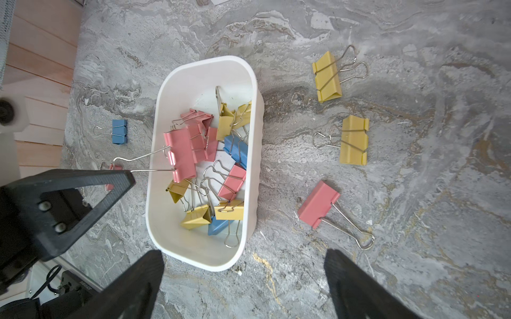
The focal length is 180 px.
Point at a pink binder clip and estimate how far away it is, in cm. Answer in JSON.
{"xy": [180, 156], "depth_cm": 18.8}
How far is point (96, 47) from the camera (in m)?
0.49
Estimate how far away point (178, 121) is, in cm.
29.5
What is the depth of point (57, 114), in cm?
55.9
